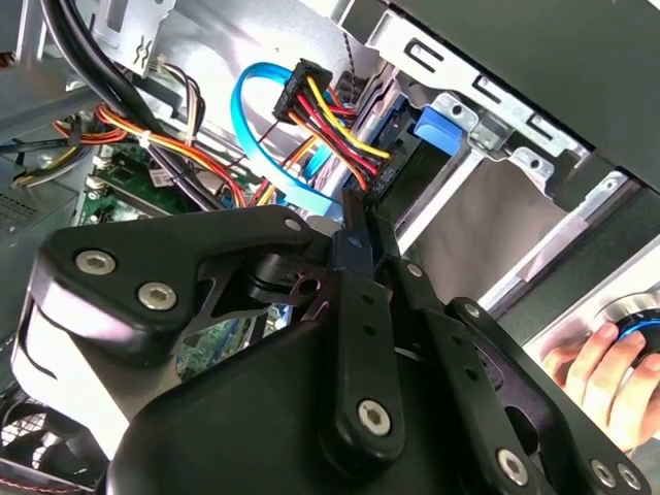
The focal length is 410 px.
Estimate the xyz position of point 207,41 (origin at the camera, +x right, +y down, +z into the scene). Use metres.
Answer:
(-0.084, -0.141, 0.281)

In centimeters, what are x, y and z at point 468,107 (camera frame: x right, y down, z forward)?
(4.8, -4.7, 13.9)

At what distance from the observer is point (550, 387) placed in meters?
0.097

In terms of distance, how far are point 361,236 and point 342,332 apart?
5.3 cm

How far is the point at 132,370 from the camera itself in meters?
0.071

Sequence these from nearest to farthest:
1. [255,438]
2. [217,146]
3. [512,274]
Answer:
1. [255,438]
2. [512,274]
3. [217,146]

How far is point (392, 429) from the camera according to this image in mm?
64

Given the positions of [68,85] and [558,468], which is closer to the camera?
[558,468]

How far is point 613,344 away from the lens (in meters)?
0.349

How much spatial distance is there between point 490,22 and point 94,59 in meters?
0.168

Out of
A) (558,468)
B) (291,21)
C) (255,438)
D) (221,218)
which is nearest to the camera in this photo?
(255,438)

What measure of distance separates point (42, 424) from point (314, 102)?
0.349 meters

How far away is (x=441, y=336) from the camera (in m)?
0.093

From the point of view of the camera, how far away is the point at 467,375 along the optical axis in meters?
0.083

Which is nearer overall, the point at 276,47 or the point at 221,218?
the point at 221,218

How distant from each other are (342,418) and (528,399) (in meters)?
0.059

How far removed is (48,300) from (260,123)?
0.258 m

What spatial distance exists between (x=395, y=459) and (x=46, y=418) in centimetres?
37.3

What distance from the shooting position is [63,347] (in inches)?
2.82

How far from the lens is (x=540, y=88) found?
0.120 m

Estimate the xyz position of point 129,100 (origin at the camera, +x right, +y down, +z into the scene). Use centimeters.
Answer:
(-10.3, -7.5, 21.0)

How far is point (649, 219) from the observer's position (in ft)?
0.454

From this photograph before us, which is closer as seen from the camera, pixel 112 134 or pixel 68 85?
pixel 68 85
